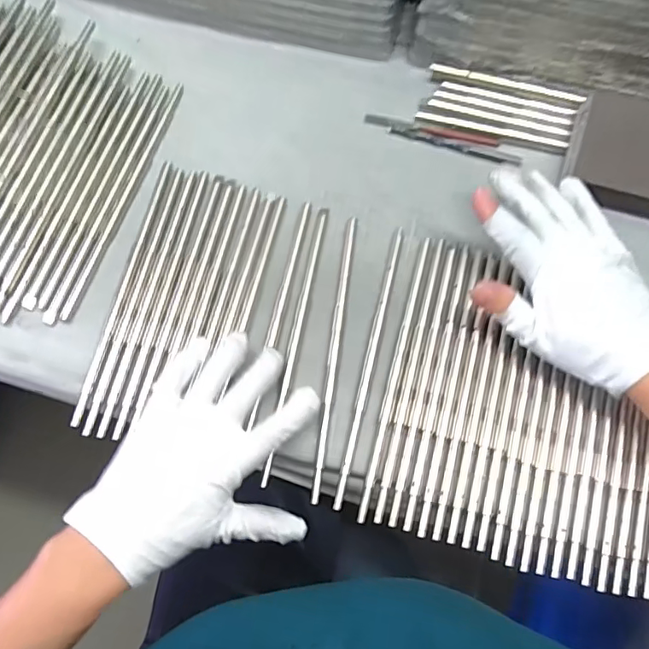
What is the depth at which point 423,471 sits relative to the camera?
353 millimetres

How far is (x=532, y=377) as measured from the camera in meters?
0.381

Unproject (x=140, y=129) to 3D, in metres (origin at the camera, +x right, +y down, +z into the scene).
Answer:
(-0.147, -0.149, 0.436)

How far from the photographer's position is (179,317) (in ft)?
1.253

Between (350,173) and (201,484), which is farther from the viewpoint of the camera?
(350,173)

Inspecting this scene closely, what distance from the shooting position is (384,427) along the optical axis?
1.193ft

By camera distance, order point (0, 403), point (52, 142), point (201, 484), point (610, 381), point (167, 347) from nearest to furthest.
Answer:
point (201, 484) < point (610, 381) < point (167, 347) < point (52, 142) < point (0, 403)

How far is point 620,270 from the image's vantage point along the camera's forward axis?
1.185 feet

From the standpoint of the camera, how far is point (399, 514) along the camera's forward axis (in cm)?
34.2

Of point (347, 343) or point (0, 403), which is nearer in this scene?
point (347, 343)

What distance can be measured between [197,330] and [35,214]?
151 millimetres

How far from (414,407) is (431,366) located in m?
0.033

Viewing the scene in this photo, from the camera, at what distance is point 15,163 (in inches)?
15.80

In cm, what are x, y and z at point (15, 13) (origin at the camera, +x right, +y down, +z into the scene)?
(-24.3, -23.8, 44.0)

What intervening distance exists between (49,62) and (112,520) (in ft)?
1.195

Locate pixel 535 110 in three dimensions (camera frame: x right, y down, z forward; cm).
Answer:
(16.5, -16.3, 46.1)

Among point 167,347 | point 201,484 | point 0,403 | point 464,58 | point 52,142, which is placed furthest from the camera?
point 0,403

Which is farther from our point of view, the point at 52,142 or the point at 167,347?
the point at 52,142

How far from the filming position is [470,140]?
0.451 meters

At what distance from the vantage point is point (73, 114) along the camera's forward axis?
1.395 feet

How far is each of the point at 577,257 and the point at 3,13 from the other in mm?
464

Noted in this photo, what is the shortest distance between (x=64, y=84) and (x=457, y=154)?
0.312 meters

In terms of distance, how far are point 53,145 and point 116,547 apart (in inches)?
12.06
